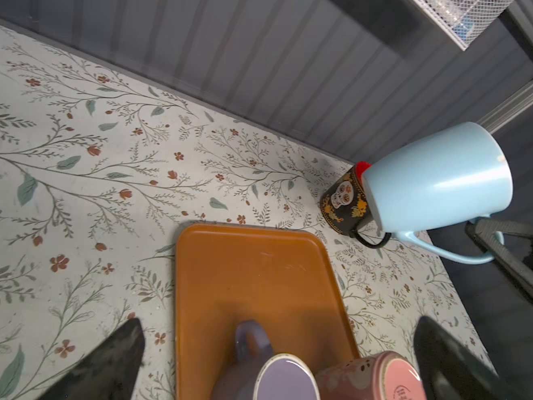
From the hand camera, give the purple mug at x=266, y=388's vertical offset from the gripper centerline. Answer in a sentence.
Relative to where the jaws point in the wrist view, the purple mug at x=266, y=388 is 0.179 m down.
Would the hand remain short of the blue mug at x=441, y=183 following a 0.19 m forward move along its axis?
no
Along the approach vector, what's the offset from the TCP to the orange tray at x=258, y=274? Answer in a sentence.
Counting only the direction the gripper points, the orange tray at x=258, y=274 is ahead of the jaw tips by 0.240 m.
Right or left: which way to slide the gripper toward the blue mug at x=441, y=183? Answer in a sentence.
The lateral correction needed for the blue mug at x=441, y=183 is to the right.
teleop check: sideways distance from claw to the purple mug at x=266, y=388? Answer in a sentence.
The lateral move that lines the hand up with the purple mug at x=266, y=388 is 0.010 m to the left.
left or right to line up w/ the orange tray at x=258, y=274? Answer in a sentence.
Aligning the TCP with the orange tray at x=258, y=274 requires a shift to the left.
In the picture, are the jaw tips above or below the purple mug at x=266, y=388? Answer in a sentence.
In the picture, the jaw tips are above the purple mug at x=266, y=388.
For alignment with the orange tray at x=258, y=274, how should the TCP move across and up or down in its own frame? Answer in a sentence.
The in-plane displacement from the gripper axis to the orange tray at x=258, y=274 amounts to 0.027 m to the left and 0.213 m down.
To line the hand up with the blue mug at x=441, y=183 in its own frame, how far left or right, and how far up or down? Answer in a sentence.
To center the blue mug at x=441, y=183 on the tool axis, the gripper moves 0.140 m to the right and 0.020 m down.
